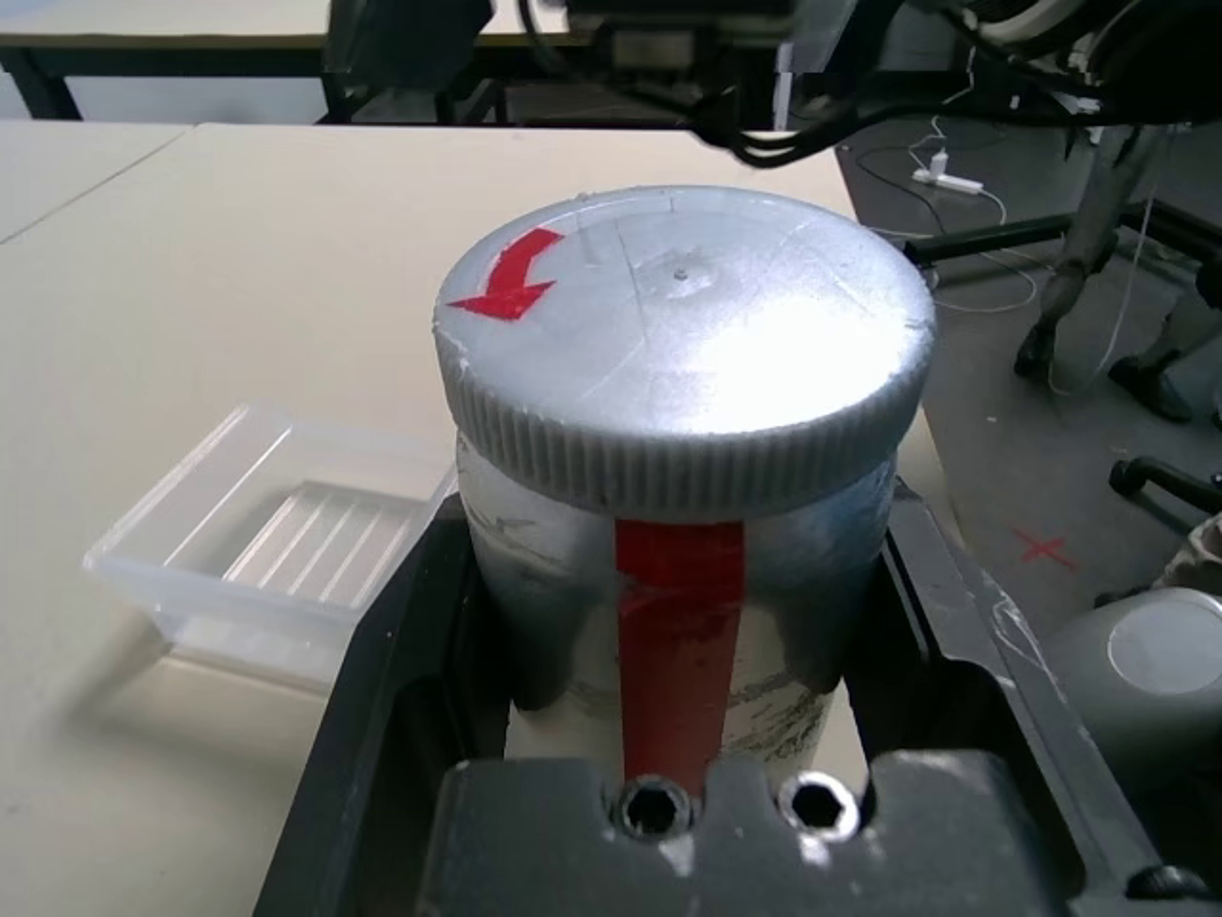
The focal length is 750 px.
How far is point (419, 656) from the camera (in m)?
0.08
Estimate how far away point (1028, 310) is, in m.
1.93
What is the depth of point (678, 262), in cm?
8.5
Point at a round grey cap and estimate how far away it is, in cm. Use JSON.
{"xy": [663, 354], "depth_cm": 7.3}
